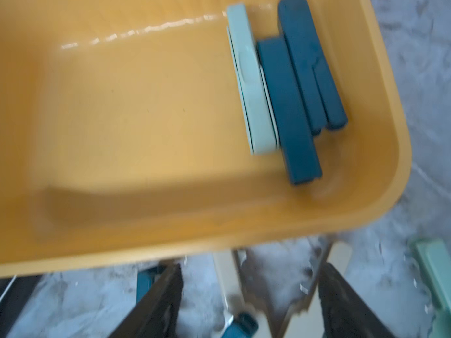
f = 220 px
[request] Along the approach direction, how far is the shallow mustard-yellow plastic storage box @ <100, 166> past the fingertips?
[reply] approx. 13.9 centimetres
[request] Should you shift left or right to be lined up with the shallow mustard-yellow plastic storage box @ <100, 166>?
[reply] left
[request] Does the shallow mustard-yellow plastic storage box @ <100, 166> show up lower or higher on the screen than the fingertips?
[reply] higher
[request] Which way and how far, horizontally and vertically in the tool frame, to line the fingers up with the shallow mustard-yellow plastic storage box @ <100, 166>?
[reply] left by 16.3 centimetres, down by 2.9 centimetres
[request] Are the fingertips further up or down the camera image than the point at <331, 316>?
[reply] up
